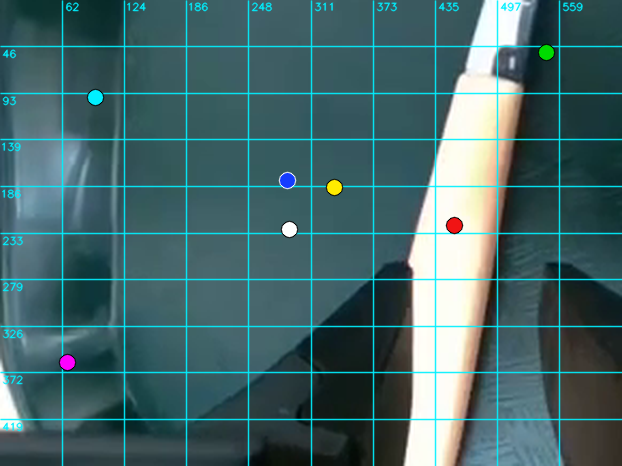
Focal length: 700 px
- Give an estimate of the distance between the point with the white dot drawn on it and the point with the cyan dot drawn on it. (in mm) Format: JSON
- {"result_mm": 54}
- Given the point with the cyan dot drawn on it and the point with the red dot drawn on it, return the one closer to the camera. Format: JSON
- {"result": "point with the red dot drawn on it"}
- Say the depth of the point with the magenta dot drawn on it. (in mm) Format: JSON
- {"result_mm": 189}
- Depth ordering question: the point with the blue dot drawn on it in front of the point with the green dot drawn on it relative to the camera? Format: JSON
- {"result": false}
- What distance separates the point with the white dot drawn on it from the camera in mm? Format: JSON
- {"result_mm": 148}
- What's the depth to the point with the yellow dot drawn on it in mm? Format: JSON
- {"result_mm": 137}
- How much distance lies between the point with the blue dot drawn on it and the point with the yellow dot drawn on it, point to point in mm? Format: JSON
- {"result_mm": 11}
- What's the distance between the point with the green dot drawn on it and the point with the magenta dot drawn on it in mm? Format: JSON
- {"result_mm": 145}
